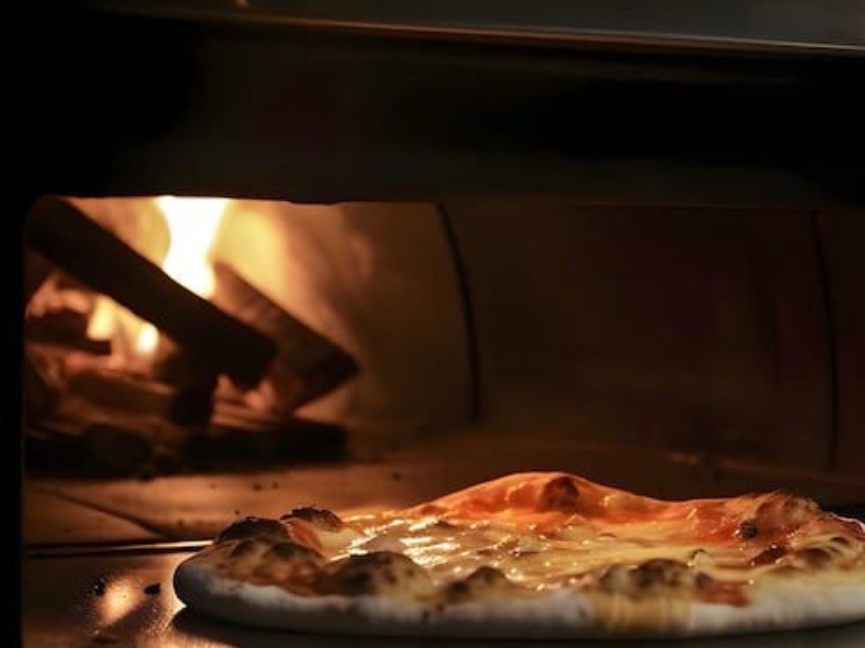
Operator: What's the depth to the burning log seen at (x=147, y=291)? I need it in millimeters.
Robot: I'd estimate 1158 millimeters.
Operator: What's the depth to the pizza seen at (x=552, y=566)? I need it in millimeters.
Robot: I'd estimate 963 millimeters.
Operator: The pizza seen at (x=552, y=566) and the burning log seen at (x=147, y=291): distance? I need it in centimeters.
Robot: That's roughly 31.5 centimeters.
